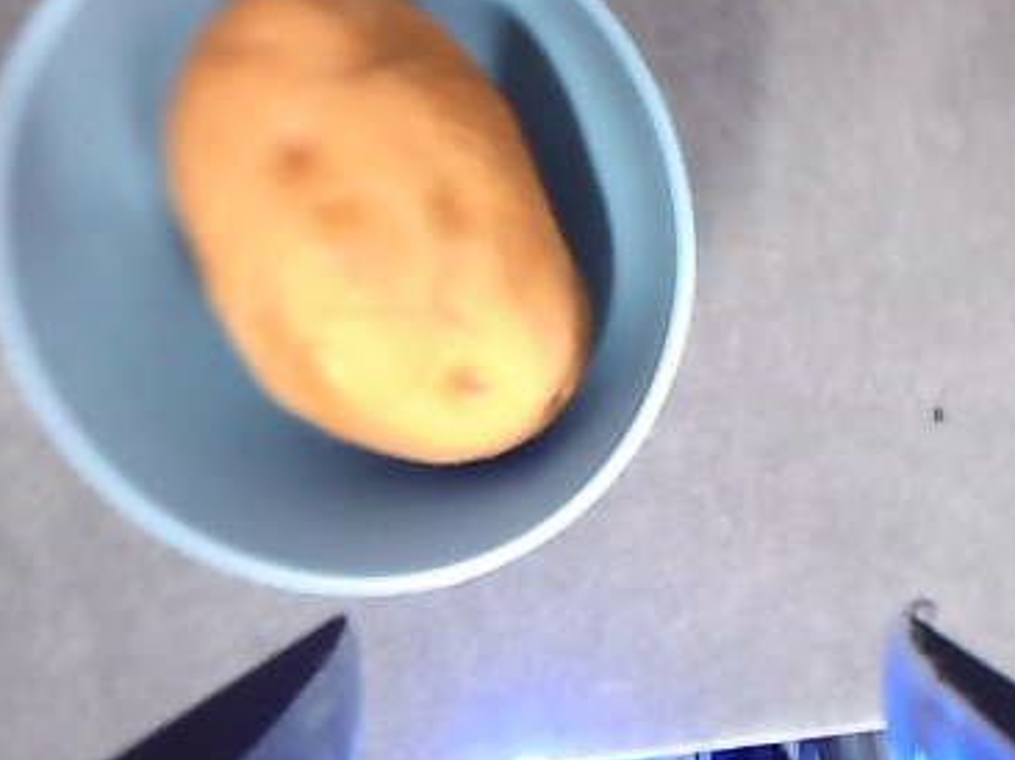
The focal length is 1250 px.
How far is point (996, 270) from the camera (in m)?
0.26
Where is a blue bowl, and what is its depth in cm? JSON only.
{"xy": [126, 367], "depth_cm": 23.4}
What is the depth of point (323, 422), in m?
0.23
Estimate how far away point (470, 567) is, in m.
0.22
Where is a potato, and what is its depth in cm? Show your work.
Location: (392, 278)
Endpoints: (207, 285), (528, 153)
Size in pixels = sqrt((528 - 207)^2 + (285 - 153)^2) = 347 px
Physical size ≈ 6.0 cm
Distance from the camera = focal length * physical size / size in pixels = 1250 * 6.0 / 347 = 21.6 cm
